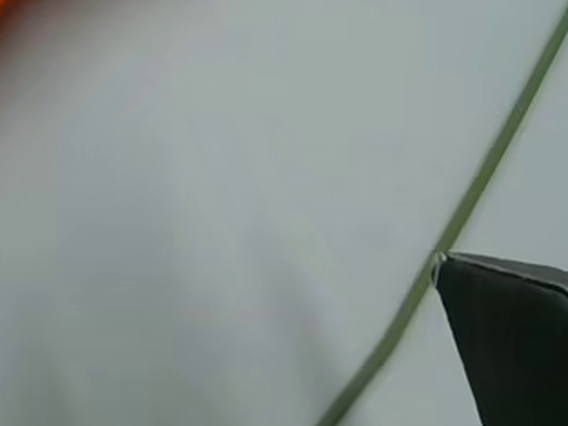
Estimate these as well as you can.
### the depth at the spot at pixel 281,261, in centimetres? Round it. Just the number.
20

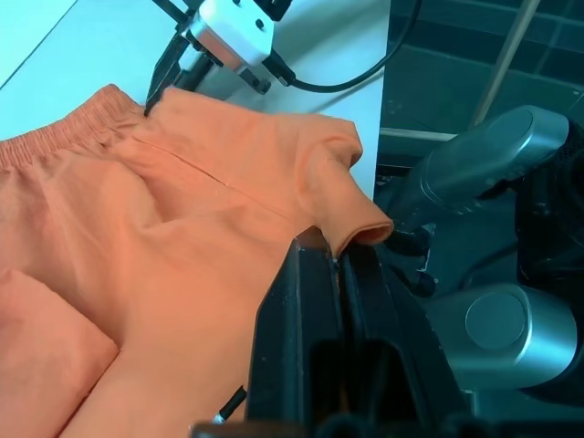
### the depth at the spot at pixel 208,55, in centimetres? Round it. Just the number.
23

